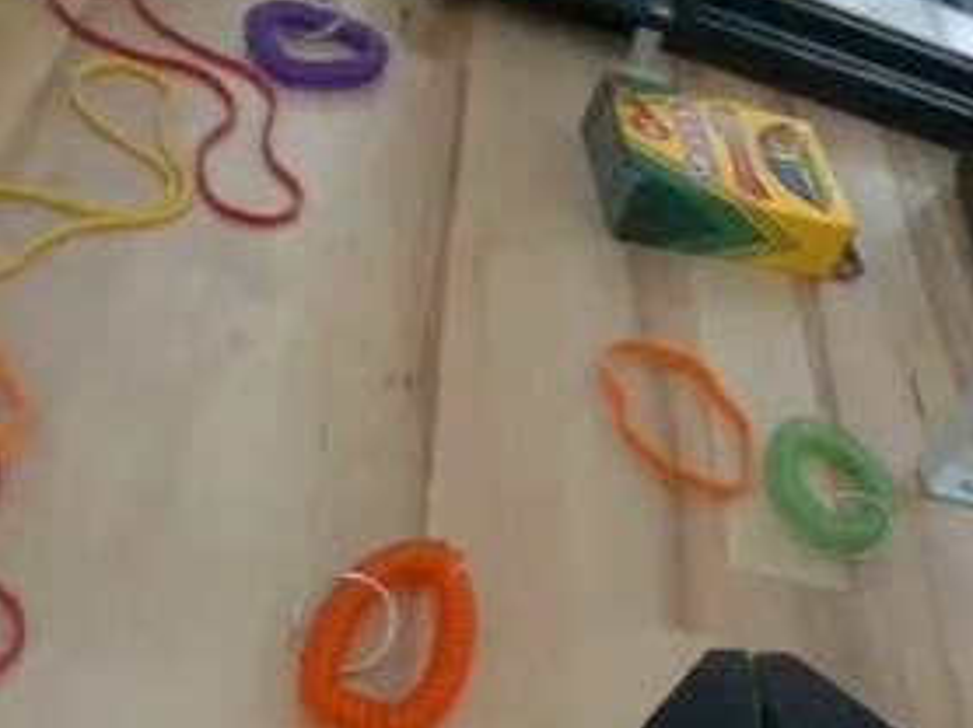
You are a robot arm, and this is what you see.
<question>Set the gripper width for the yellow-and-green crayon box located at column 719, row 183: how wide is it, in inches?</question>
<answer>4.2</answer>
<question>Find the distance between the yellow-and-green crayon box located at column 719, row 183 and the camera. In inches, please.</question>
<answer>17.0</answer>
